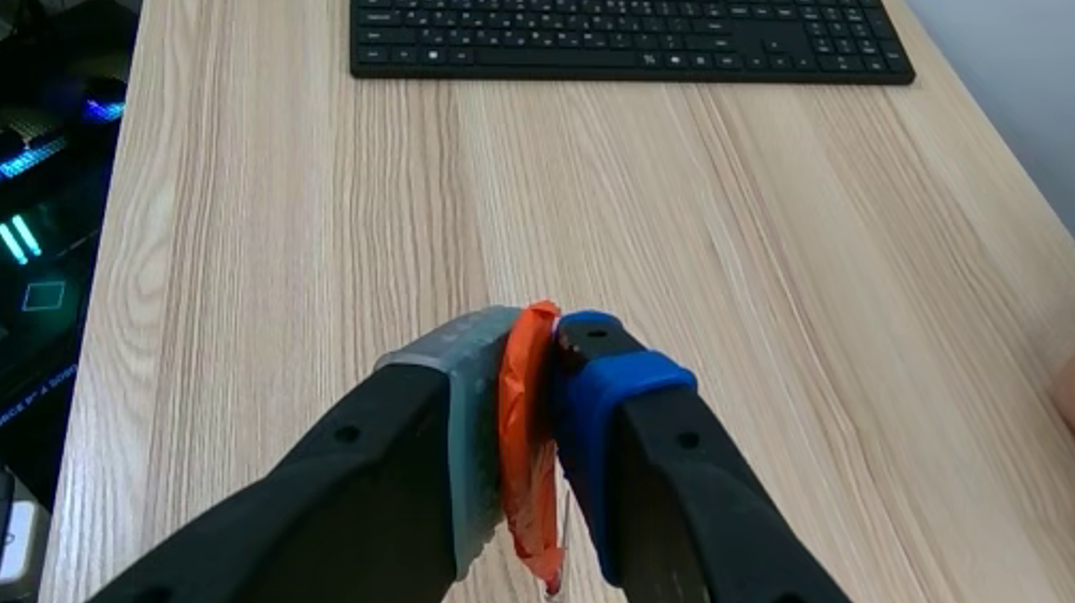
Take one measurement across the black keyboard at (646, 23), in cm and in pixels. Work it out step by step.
Real size ~ 40.6 cm
Endpoints: (350, 20), (892, 27)
Apparent size = sqrt((892 - 350)**2 + (27 - 20)**2) = 542 px
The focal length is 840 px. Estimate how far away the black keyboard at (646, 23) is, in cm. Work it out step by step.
Distance = focal length * real size / apparent size = 840 * 40.6 / 542 = 62.9 cm
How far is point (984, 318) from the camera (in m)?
0.501
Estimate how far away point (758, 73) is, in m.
0.603
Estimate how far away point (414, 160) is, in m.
0.513
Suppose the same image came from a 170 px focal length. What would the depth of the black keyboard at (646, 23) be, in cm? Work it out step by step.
Distance = focal length * real size / apparent size = 170 * 40.6 / 542 = 12.7 cm
